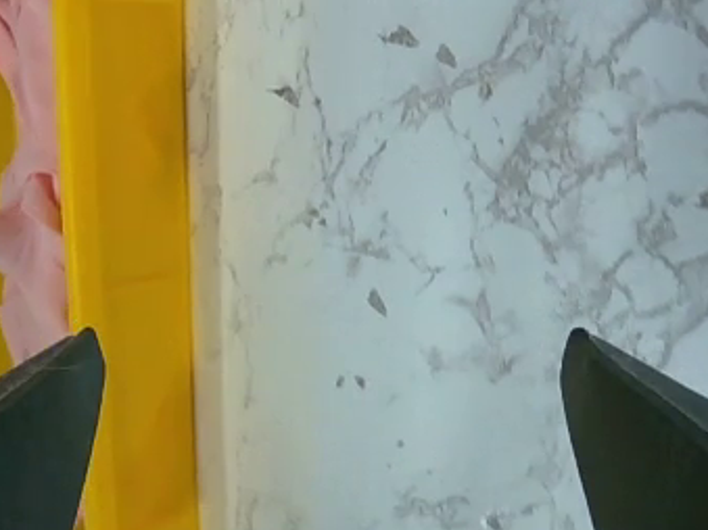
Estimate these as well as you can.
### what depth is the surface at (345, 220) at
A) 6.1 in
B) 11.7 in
B

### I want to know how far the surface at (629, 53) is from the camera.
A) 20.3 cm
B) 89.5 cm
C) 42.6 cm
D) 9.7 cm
A

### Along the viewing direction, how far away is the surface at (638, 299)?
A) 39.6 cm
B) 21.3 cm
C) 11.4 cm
B

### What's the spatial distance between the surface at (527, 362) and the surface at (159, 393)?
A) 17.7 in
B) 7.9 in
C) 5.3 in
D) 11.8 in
B

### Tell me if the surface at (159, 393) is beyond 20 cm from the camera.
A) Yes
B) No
A

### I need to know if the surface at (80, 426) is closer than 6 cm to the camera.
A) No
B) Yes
A

